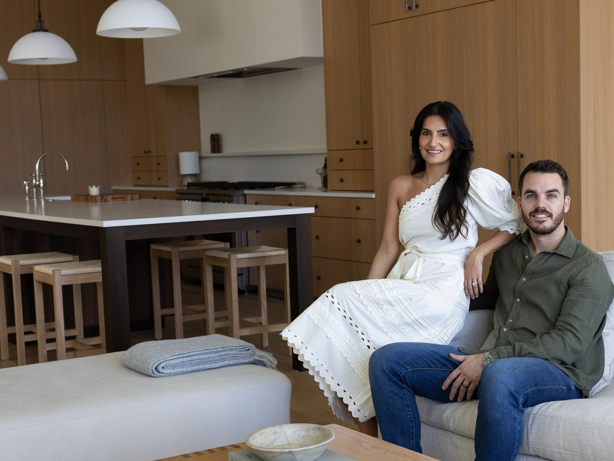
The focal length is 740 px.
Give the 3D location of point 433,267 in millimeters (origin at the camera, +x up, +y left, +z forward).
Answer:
(-127, -431, 2549)

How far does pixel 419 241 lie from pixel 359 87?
2863 millimetres

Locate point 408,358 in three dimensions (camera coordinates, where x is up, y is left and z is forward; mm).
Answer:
(-372, -293, 2167)

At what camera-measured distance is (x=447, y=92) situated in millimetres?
4339

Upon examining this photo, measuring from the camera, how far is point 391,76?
4.71 metres

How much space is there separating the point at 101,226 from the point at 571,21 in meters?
2.44

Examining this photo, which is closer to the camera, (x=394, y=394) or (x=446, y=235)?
(x=394, y=394)

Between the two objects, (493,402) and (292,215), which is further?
(292,215)

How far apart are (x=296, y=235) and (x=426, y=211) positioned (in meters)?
1.30

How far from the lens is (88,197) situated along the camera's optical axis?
17.0 ft

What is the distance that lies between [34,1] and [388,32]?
195 inches

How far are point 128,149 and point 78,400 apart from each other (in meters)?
6.99

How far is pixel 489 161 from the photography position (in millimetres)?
4151

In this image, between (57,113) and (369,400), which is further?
(57,113)

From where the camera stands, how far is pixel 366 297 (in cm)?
243

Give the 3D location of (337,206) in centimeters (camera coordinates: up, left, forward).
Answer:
(17, -22, 539)

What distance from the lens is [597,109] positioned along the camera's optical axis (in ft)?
12.1

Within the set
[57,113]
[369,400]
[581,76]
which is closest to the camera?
[369,400]

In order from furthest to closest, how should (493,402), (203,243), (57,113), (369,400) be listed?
(57,113) → (203,243) → (369,400) → (493,402)

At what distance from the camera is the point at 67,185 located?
8.36 m

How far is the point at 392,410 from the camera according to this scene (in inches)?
84.6

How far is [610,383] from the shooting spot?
2.20 meters

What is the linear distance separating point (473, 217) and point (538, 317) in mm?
482
